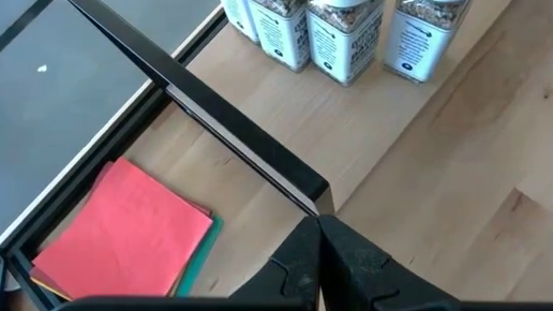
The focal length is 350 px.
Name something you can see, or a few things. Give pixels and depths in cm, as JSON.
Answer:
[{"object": "red square", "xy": [121, 236], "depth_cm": 32.4}]

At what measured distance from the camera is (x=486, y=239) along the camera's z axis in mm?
287

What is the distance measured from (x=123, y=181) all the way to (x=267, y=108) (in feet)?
0.53

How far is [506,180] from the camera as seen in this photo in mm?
299

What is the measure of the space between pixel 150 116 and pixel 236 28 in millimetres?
127

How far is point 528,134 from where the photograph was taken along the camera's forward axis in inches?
12.10

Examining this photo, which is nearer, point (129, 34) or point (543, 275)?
point (129, 34)

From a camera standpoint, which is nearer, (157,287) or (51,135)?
(157,287)

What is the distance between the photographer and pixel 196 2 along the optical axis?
1457 millimetres

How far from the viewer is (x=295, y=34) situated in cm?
26.5

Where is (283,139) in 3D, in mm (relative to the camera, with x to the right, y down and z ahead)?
(6, -13, 296)

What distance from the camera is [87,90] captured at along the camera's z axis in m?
1.42

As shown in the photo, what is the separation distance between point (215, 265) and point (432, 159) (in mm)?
222

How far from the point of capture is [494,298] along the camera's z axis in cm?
27.2

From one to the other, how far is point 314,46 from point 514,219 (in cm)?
22.3

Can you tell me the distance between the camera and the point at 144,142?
36.9cm

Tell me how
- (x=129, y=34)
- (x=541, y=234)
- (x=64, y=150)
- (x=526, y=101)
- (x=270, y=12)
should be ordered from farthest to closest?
(x=64, y=150), (x=526, y=101), (x=541, y=234), (x=270, y=12), (x=129, y=34)

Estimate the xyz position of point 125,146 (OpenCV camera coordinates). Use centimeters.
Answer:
(-15.7, -0.9, 36.5)
